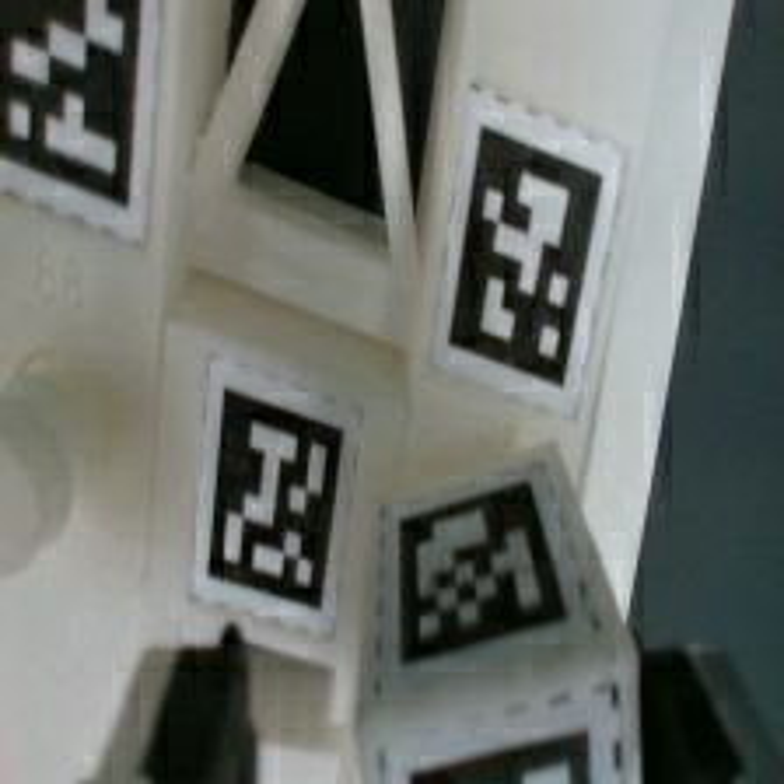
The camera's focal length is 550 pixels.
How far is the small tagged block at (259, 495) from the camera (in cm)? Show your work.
True size ≈ 2.5 cm
Edge pixels: (199, 488), (349, 506)
Size in pixels = √((349 − 199)² + (506 − 488)²) = 151 px
Distance = focal length × true size ÷ size in pixels = 550 × 2.5 ÷ 151 = 9.1 cm
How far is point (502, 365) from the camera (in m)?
0.093
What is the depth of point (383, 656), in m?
0.071
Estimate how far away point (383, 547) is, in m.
0.076
